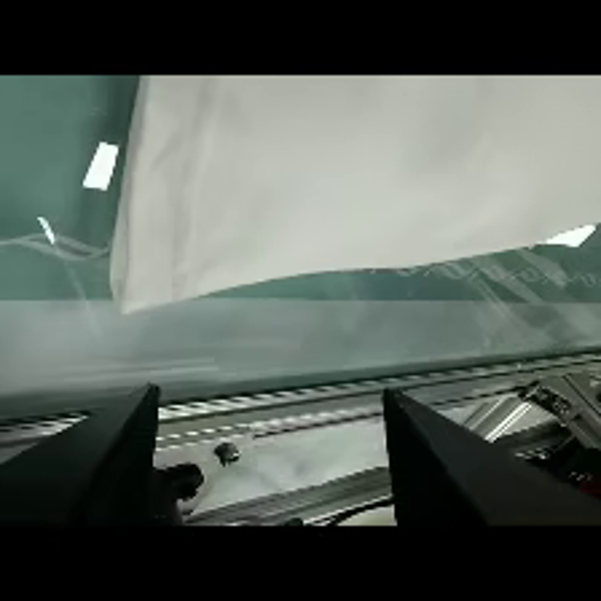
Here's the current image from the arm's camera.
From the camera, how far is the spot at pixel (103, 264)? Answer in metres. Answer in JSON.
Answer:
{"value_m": 0.185}
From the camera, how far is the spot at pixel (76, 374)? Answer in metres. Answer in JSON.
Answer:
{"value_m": 0.214}
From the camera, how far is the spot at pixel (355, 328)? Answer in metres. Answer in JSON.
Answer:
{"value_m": 0.285}
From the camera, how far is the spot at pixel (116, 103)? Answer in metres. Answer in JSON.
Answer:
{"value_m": 0.150}
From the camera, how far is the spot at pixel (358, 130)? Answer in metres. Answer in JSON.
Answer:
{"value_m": 0.187}
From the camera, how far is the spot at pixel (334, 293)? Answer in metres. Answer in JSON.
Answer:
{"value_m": 0.256}
